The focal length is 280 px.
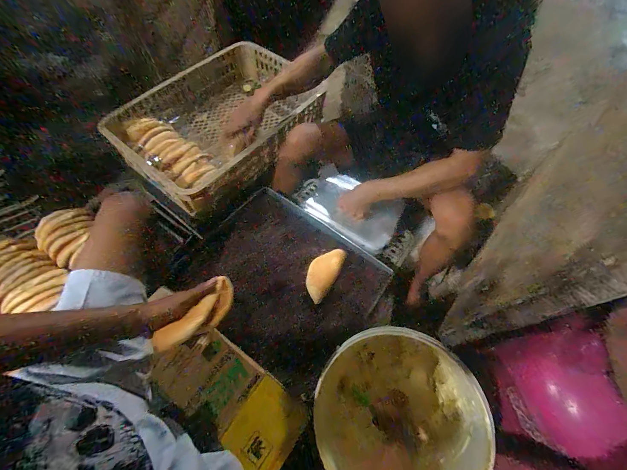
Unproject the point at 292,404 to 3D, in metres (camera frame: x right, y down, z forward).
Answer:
(-0.044, 0.355, 0.594)

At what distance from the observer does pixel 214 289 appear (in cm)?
48.1

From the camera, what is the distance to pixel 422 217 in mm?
747

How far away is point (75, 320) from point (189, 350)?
0.234 meters

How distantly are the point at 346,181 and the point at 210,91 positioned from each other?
0.558 meters

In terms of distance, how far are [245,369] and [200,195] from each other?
0.507 metres

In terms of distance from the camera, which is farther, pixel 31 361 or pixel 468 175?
pixel 468 175

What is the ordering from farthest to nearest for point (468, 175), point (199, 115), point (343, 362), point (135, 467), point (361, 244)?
point (199, 115) > point (361, 244) > point (343, 362) > point (468, 175) > point (135, 467)

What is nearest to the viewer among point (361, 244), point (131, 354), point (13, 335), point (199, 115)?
point (13, 335)

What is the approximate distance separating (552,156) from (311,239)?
107.6 cm

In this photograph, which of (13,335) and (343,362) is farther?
(343,362)

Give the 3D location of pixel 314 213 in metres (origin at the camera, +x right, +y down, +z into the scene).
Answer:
(0.002, -0.063, 0.852)

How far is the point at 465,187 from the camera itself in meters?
0.680

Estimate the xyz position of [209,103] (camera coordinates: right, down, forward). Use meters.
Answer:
(-0.363, -0.459, 0.992)

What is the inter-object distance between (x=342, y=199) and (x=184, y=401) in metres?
0.606

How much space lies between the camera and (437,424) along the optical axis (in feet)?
2.393

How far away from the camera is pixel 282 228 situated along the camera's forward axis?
2.836 ft

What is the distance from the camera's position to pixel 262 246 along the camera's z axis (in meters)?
0.840

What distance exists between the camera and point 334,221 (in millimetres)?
836

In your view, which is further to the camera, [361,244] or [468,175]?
[361,244]

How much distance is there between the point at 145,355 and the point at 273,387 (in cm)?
26.0

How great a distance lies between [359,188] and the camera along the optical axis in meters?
0.781

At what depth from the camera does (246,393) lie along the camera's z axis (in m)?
0.592
